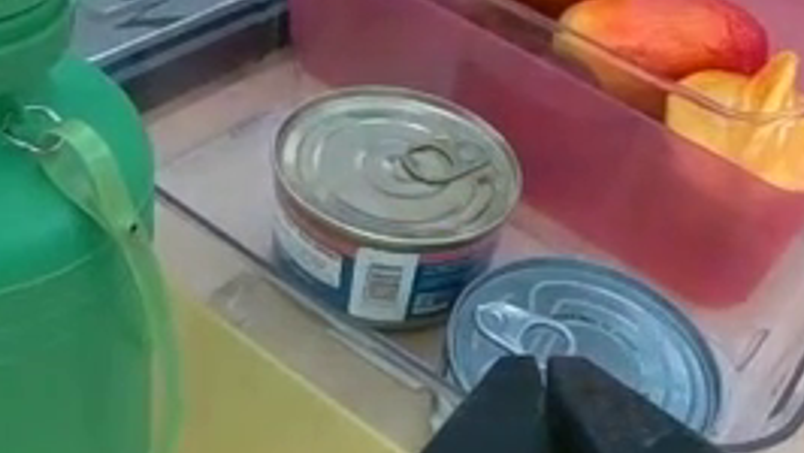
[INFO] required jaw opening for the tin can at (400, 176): 7.9 cm
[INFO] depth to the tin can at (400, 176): 33.9 cm
